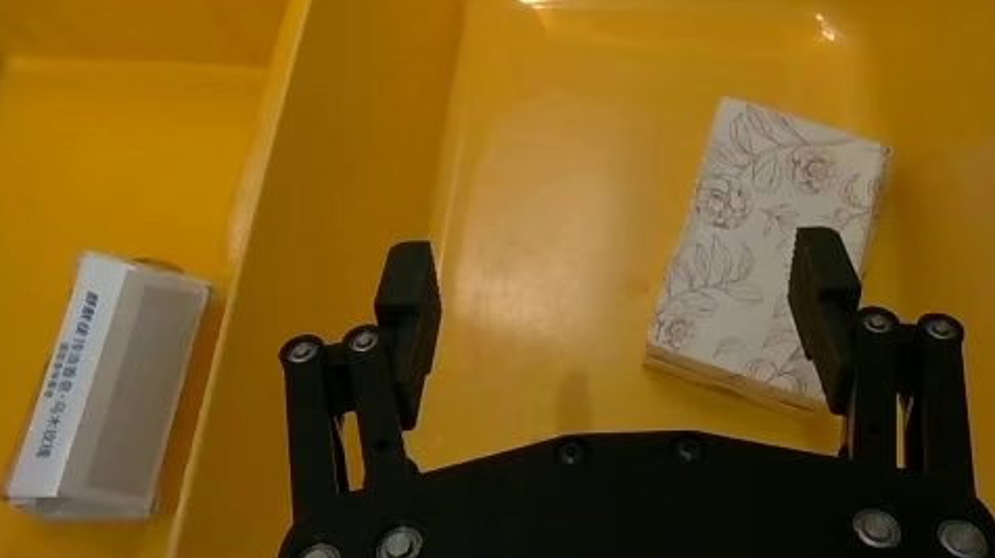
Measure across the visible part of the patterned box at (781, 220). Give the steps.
True size ≈ 10.1 cm
Edges: (731, 384), (812, 122)
Size in pixels = sqrt((812 - 731)^2 + (384 - 122)^2) = 274 px
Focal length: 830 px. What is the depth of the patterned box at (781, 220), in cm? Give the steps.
Depth = focal length * true size / size in pixels = 830 * 10.1 / 274 = 30.6 cm
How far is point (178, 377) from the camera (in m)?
0.221
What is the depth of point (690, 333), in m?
0.278
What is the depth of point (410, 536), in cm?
11.1
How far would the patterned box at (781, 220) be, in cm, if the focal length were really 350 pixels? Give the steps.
Depth = focal length * true size / size in pixels = 350 * 10.1 / 274 = 12.9 cm
